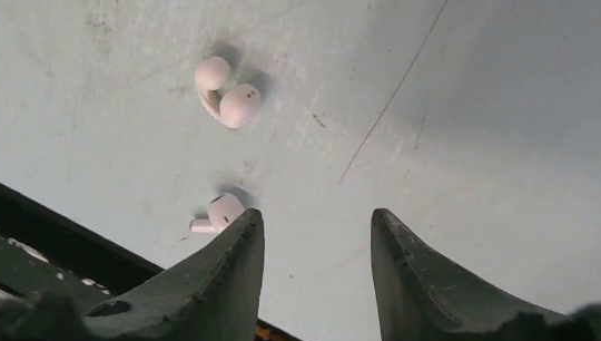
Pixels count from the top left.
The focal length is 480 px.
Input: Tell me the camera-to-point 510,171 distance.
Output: approximately 17.0 cm
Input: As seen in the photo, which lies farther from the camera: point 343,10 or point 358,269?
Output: point 358,269
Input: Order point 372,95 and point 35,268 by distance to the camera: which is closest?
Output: point 372,95
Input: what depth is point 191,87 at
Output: approximately 19.2 cm
